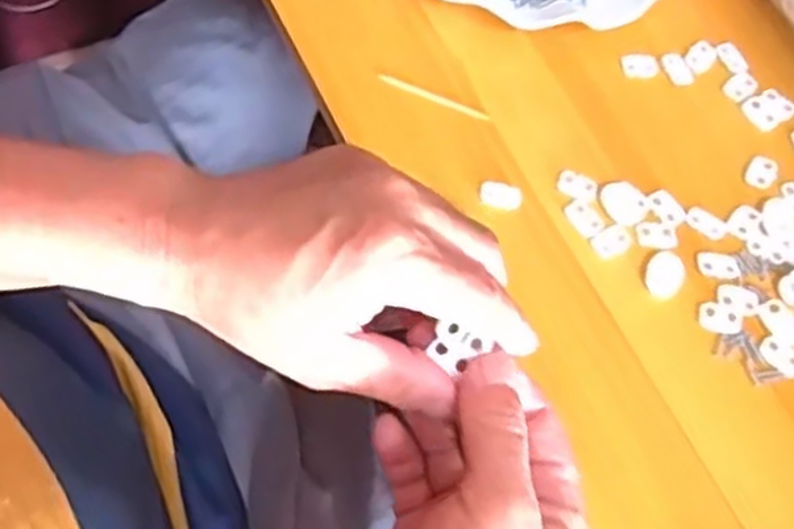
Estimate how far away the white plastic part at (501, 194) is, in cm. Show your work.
Opposite edges: (479, 191), (522, 202)
Physical span ≈ 2.2 cm
Apparent span = √((522 - 479)² + (202 - 191)²) = 44 px
Focal length ≈ 920 px
Depth = focal length × physical span / apparent span = 920 × 2.2 / 44 = 46.0 cm
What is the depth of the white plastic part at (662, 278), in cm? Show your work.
Opposite edges: (664, 250), (664, 301)
Physical span ≈ 2.4 cm
Apparent span = 301 - 250 = 51 px
Depth = focal length × physical span / apparent span = 920 × 2.4 / 51 = 43.3 cm
